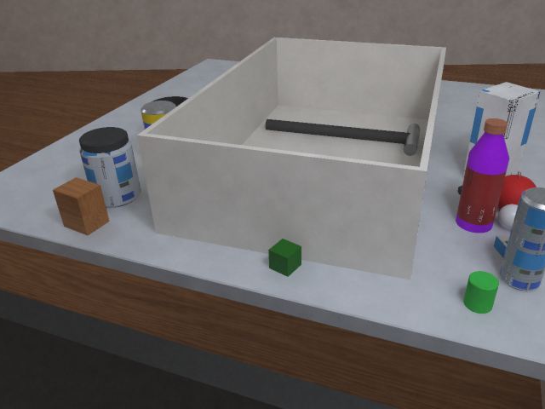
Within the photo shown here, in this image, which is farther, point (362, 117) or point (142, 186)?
point (362, 117)

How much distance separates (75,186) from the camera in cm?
78.0

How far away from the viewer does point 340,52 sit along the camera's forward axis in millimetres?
1132

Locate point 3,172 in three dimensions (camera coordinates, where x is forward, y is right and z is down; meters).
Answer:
(0.986, -0.533, -0.063)

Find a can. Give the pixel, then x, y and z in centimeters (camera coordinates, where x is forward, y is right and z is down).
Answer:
[532, 238], at (59.6, 32.4, 4.2)

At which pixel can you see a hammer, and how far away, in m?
[351,133], 1.048 m

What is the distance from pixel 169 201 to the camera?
0.743 m

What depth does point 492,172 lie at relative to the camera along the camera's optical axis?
700 mm

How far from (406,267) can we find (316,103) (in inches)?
25.78

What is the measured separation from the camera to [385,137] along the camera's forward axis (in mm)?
1028

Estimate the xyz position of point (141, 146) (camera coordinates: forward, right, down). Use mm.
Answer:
(706, -187, -83)

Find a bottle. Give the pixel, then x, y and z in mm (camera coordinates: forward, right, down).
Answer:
(484, 179), at (708, 312, -37)

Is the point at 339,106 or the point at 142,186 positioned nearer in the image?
the point at 142,186

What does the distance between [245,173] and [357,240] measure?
17.9 cm

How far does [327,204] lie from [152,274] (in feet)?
0.930

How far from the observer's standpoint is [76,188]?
773 millimetres

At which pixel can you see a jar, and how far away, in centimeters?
(111, 164), 81.2 centimeters

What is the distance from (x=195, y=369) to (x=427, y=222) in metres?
0.595

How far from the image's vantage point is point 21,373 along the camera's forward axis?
0.346m

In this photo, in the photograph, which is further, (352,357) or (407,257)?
(352,357)

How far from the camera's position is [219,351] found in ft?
4.850
